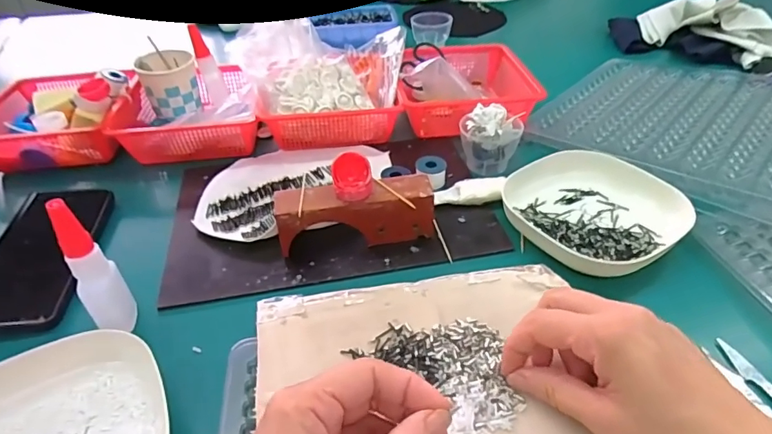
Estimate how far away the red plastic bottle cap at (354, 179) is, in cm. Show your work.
Endpoints: (351, 151), (351, 202)
True size: about 4.1 cm
Size in the image = 202 - 151 = 51 px
Focal length: about 490 px
Distance from the camera = focal length * true size / size in the image = 490 * 4.1 / 51 = 39.4 cm
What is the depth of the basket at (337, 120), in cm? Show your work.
Endpoints: (256, 112), (404, 52)
True size: about 18.8 cm
Size in the image = sqrt((404 - 256)^2 + (112 - 52)^2) = 160 px
Distance from the camera = focal length * true size / size in the image = 490 * 18.8 / 160 = 57.6 cm
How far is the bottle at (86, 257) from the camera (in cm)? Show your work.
Endpoints: (54, 198), (127, 332)
True size: about 10.4 cm
Size in the image = sqrt((127 - 54)^2 + (332 - 198)^2) = 153 px
Distance from the camera = focal length * true size / size in the image = 490 * 10.4 / 153 = 33.3 cm
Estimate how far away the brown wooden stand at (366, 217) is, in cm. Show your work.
Endpoints: (276, 225), (433, 204)
True size: about 13.8 cm
Size in the image = sqrt((433 - 276)^2 + (225 - 204)^2) = 158 px
Distance from the camera = focal length * true size / size in the image = 490 * 13.8 / 158 = 42.8 cm
